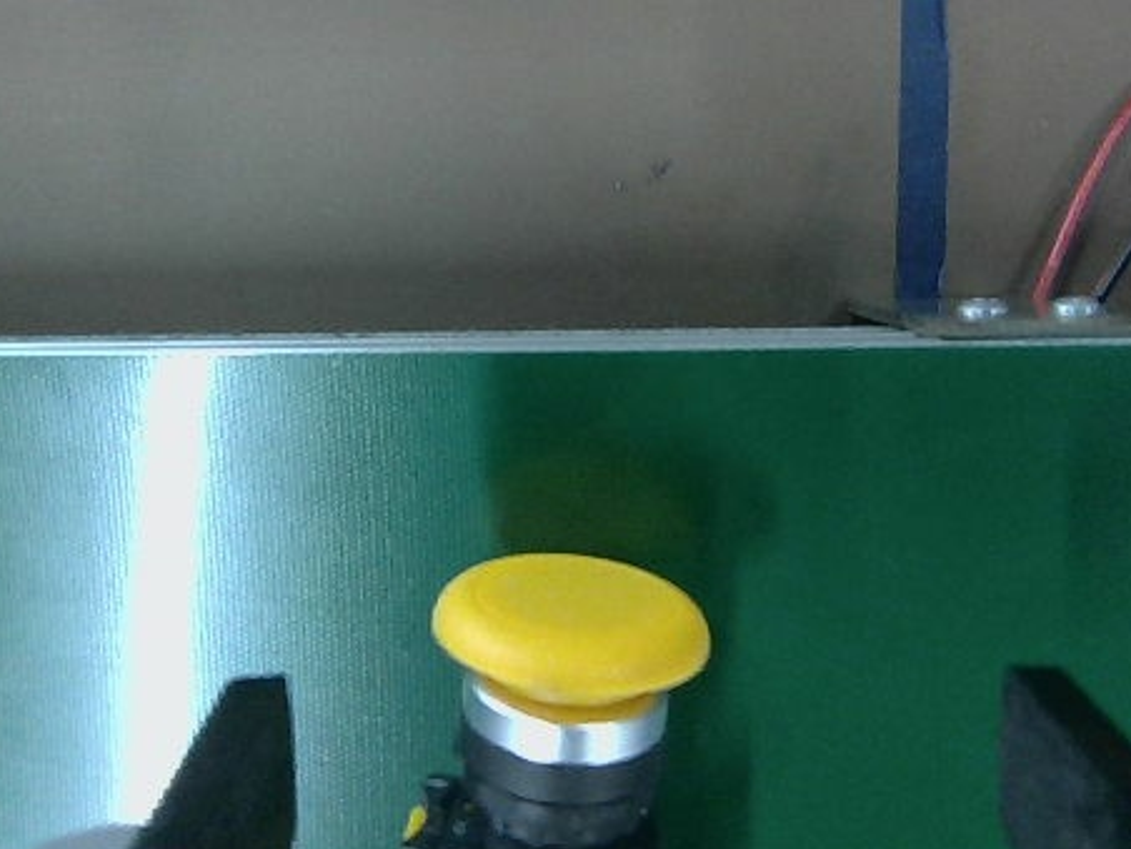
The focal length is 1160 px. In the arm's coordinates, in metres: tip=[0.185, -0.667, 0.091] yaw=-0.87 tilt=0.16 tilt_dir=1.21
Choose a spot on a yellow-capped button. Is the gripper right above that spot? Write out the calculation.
Yellow-capped button: pixel (561, 629)
Going straight down, the gripper lands at: (638, 692)
Gap right in the picture ≈ -0.011 m
Gap up in the picture ≈ 0.008 m
Picture right, in the arm's axes = (cos(yaw), sin(yaw)) = (cos(-0.87), sin(-0.87)) = (0.645, -0.764)
Picture up, in the arm's axes = (-sin(yaw), cos(yaw)) = (0.764, 0.645)
Move = gap right × picture right + gap up × picture up = -0.011 × (0.645, -0.764) + 0.008 × (0.764, 0.645) = (-0.001, 0.014) m
Target = tip + move = (0.185, -0.667) + (-0.001, 0.014) = (0.184, -0.653) m
Length of the move = √((-0.001)² + 0.014²) = 0.014 m
Lined up (within 0.02 m)? 0.014 < 0.02, so yes
